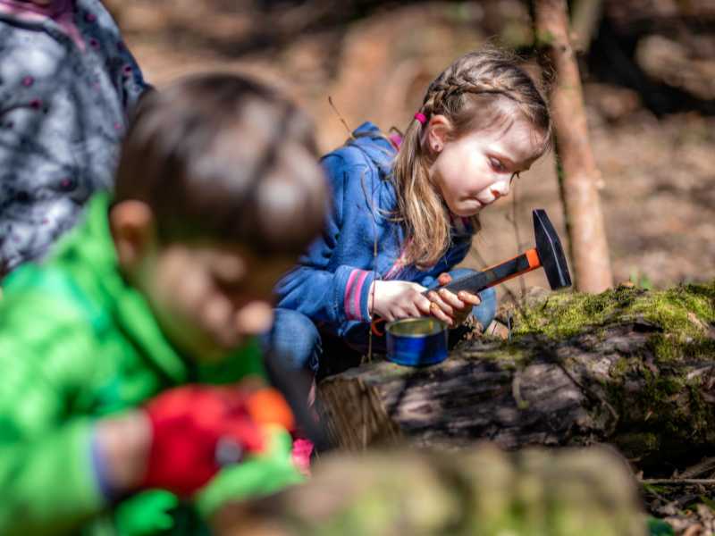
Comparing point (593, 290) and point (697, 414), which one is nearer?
point (697, 414)

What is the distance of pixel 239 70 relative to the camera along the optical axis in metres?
7.86

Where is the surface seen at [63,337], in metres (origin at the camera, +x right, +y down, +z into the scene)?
(-0.49, 0.12, 1.29)

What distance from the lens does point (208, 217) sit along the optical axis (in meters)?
1.21

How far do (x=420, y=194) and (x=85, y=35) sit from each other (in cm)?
123

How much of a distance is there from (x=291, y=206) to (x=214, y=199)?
12 centimetres

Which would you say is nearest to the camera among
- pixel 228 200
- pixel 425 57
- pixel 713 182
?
pixel 228 200

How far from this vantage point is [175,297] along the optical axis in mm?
1256

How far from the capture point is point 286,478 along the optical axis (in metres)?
1.42

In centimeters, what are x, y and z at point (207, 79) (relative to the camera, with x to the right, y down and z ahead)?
(-26, -33, 135)

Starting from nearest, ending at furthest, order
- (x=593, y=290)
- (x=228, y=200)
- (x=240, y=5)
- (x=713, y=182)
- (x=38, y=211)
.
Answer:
(x=228, y=200) < (x=38, y=211) < (x=593, y=290) < (x=713, y=182) < (x=240, y=5)

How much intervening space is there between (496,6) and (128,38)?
4058mm

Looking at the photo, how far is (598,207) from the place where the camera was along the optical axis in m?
3.57

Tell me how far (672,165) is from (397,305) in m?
4.14

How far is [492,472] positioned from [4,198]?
156 cm

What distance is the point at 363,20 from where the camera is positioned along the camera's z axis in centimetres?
826

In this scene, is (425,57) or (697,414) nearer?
(697,414)

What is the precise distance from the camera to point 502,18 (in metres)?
7.72

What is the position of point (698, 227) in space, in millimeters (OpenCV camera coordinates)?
(2313, -276, 5199)

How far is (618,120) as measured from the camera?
6.62 m

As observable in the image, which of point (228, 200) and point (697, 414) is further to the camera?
point (697, 414)

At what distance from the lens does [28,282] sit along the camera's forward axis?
1.39 m

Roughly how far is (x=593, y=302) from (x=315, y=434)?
1421 mm
